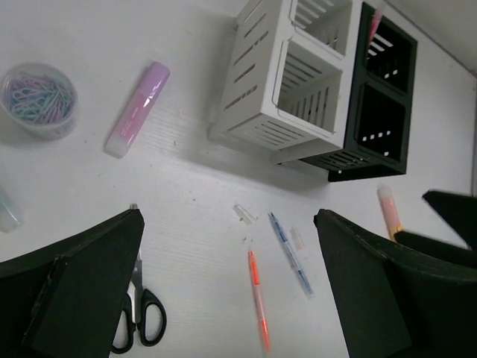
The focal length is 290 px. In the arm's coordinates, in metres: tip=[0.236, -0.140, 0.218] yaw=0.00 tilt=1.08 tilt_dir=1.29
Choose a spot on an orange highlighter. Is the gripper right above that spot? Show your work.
Orange highlighter: pixel (252, 262)
Going straight down, the gripper lands at: (150, 216)
Gap right in the picture ≈ 0.134 m
Gap up in the picture ≈ -0.061 m
Picture right, in the arm's axes = (cos(yaw), sin(yaw)) = (cos(0.00), sin(0.00)) = (1.000, 0.000)
Picture up, in the arm's axes = (-sin(yaw), cos(yaw)) = (0.000, 1.000)
Move = gap right × picture right + gap up × picture up = 0.134 × (1.000, 0.000) + (-0.061) × (0.000, 1.000) = (0.134, -0.061) m
Goal = tip + move = (0.236, -0.140) + (0.134, -0.061) = (0.370, -0.201) m
Length of the move = √(0.134² + (-0.061)²) = 0.147 m
Lined up (within 0.02 m)? 0.147 ≥ 0.02, so no
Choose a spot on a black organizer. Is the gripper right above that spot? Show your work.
Black organizer: pixel (378, 124)
Going straight down, the gripper lands at: (150, 216)
Gap right in the picture ≈ 0.279 m
Gap up in the picture ≈ 0.123 m
Picture right, in the arm's axes = (cos(yaw), sin(yaw)) = (cos(0.00), sin(0.00)) = (1.000, 0.000)
Picture up, in the arm's axes = (-sin(yaw), cos(yaw)) = (0.000, 1.000)
Move = gap right × picture right + gap up × picture up = 0.279 × (1.000, 0.000) + 0.123 × (0.000, 1.000) = (0.279, 0.123) m
Goal = tip + move = (0.236, -0.140) + (0.279, 0.123) = (0.515, -0.017) m
Length of the move = √(0.279² + 0.123²) = 0.305 m
Lined up (within 0.02 m)? 0.305 ≥ 0.02, so no
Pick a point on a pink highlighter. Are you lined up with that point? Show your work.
Pink highlighter: pixel (128, 127)
Going straight down, the gripper lands at: (150, 216)
Gap right in the picture ≈ -0.030 m
Gap up in the picture ≈ 0.099 m
Picture right, in the arm's axes = (cos(yaw), sin(yaw)) = (cos(0.00), sin(0.00)) = (1.000, 0.000)
Picture up, in the arm's axes = (-sin(yaw), cos(yaw)) = (0.000, 1.000)
Move = gap right × picture right + gap up × picture up = -0.030 × (1.000, 0.000) + 0.099 × (0.000, 1.000) = (-0.030, 0.099) m
Goal = tip + move = (0.236, -0.140) + (-0.030, 0.099) = (0.206, -0.041) m
Length of the move = √((-0.030)² + 0.099²) = 0.103 m
Lined up (within 0.02 m)? 0.103 ≥ 0.02, so no
